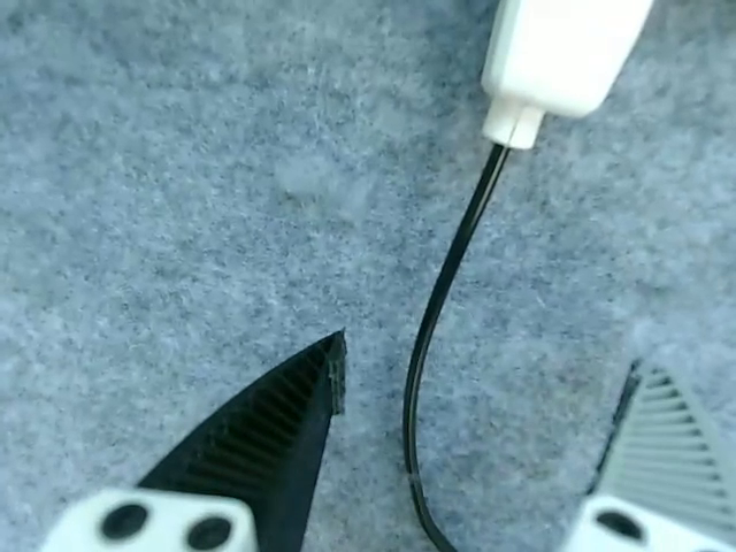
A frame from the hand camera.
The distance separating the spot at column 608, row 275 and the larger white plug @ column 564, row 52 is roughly 2.3 inches.
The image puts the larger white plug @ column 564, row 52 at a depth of 3.2 inches.
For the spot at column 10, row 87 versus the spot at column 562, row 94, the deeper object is the spot at column 10, row 87.
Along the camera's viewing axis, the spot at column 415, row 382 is 5.2 inches out.
